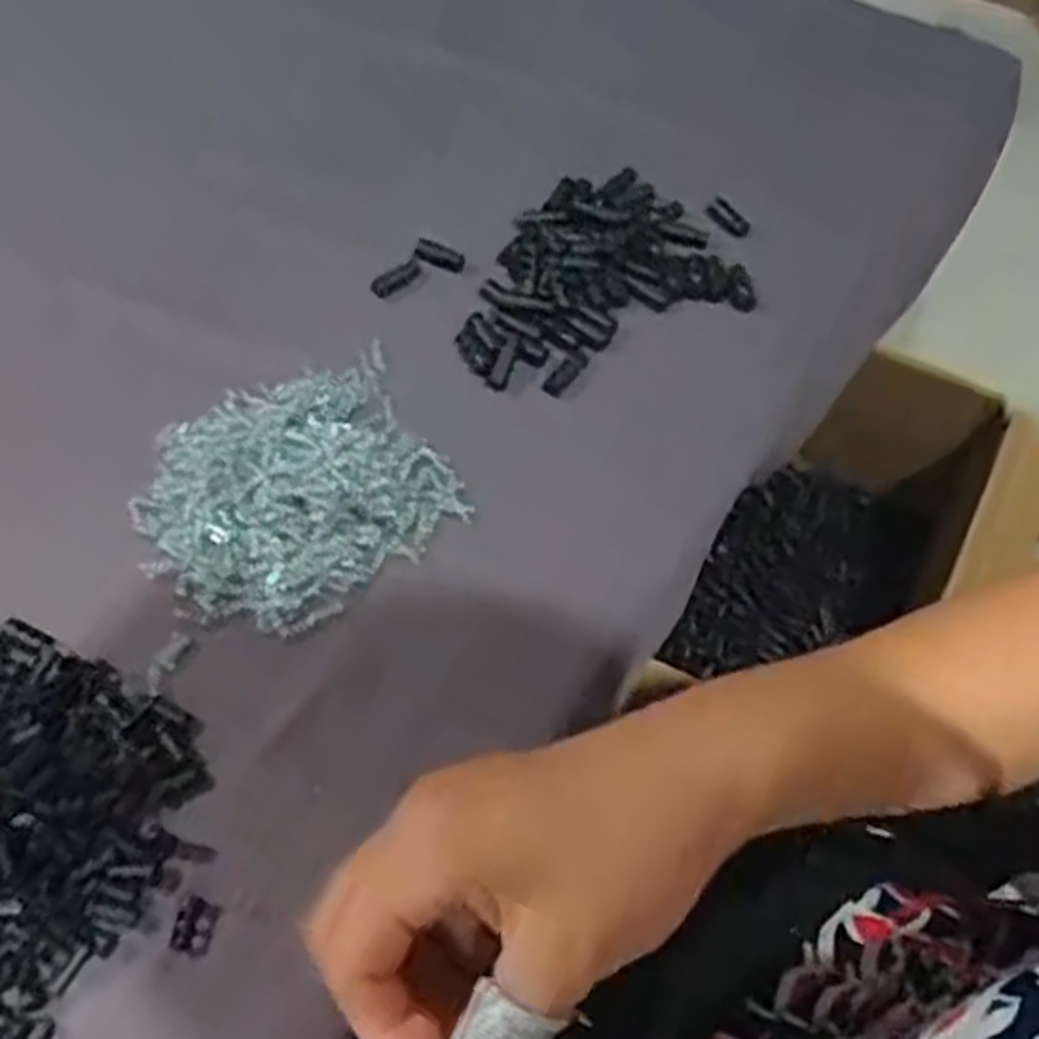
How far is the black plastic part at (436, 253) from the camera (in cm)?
52.4
